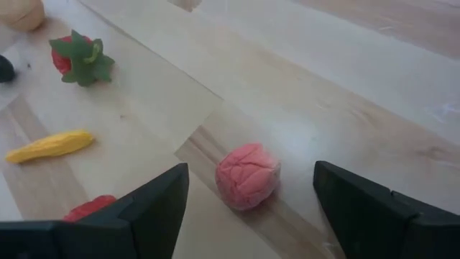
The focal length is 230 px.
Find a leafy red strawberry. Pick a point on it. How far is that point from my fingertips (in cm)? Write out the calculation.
Where the fingertips would meet: at (253, 171), depth ≈ 10.9 cm
Leafy red strawberry: at (79, 58), depth ≈ 15.3 cm
Forward = object depth - fingertip depth = 15.3 - 10.9 = 4.4 cm
Right of the fingertips ≈ -11.1 cm
Down from the fingertips ≈ -6.7 cm
Distance = √(forward² + right² + down²) = √(4.4² + (-11.1)² + (-6.7)²) = 13.7 cm
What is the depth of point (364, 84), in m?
0.12
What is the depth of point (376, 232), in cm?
6.8
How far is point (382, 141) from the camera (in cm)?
10.6
